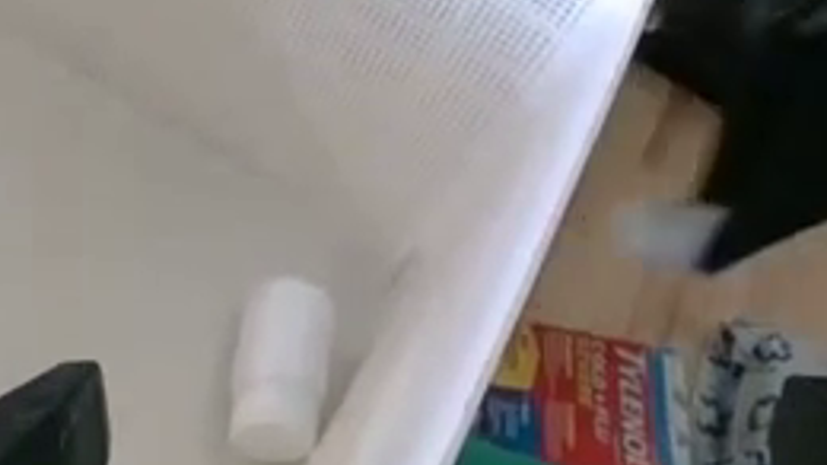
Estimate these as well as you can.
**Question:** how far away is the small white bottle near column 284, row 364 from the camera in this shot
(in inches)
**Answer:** 17.3 in

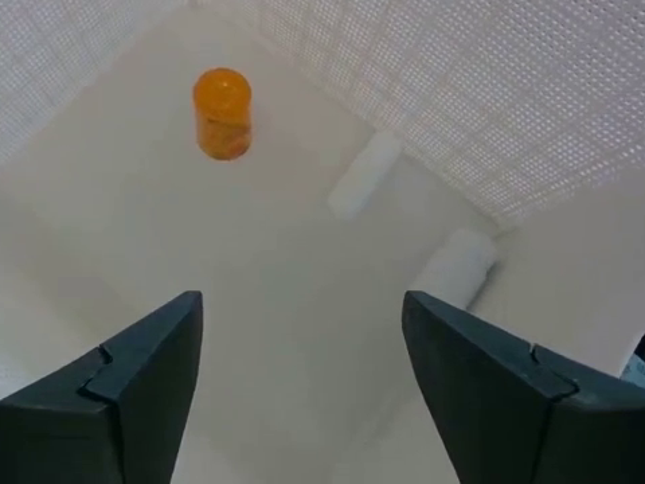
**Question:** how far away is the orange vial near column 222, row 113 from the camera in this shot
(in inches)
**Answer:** 11.1 in

